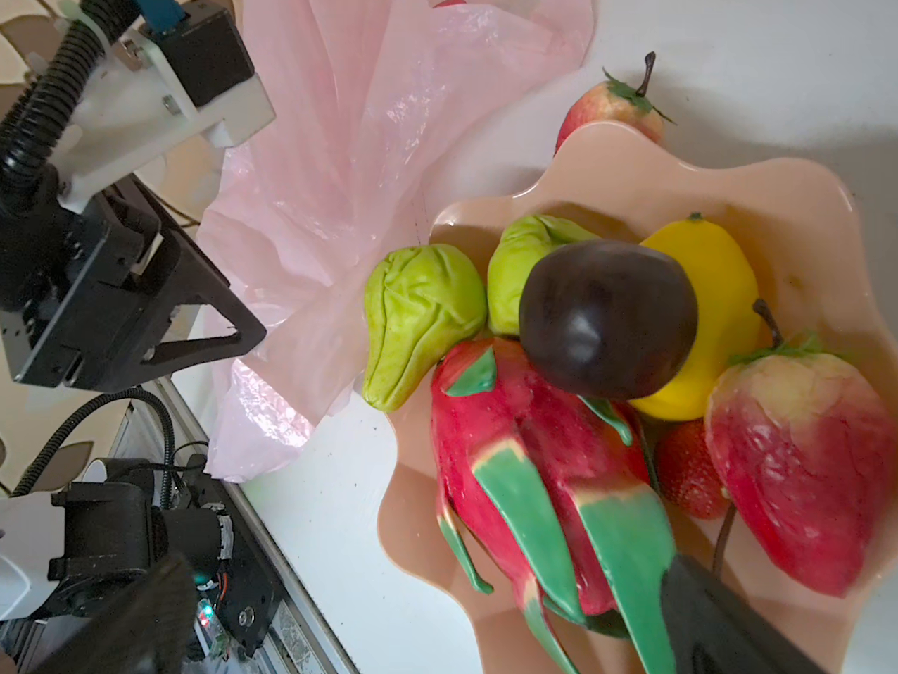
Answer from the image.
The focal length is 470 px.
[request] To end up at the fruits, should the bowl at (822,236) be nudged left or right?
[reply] Left.
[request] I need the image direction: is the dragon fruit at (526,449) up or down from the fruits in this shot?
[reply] Down.
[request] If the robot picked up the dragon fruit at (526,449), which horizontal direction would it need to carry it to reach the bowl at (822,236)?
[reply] Right.
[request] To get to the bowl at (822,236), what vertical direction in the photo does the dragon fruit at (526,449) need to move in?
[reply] Up.
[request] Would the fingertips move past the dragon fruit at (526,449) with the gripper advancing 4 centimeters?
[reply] No.
